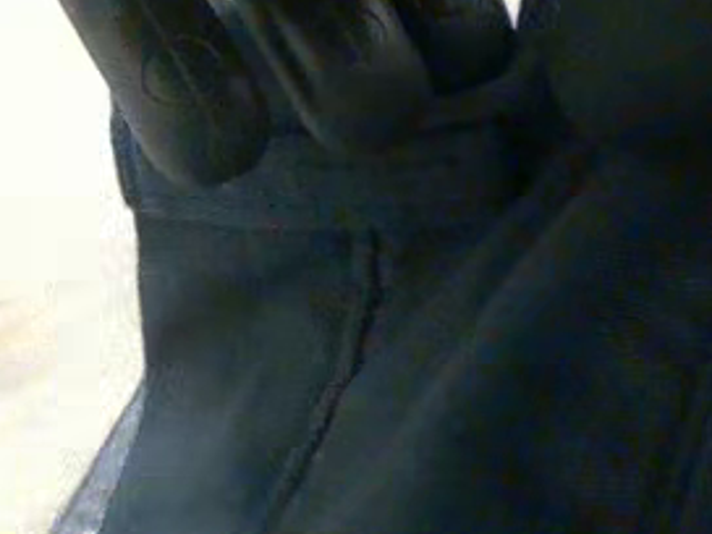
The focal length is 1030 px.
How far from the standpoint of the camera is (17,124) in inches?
24.32

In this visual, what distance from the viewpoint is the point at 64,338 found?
0.609 m

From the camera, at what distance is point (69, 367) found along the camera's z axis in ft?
1.996

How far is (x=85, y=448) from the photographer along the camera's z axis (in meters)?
0.604

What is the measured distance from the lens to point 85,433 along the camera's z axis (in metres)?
0.605

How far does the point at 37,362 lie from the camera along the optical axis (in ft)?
1.994

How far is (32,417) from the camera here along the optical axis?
0.605 m

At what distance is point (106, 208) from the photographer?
2.018 ft
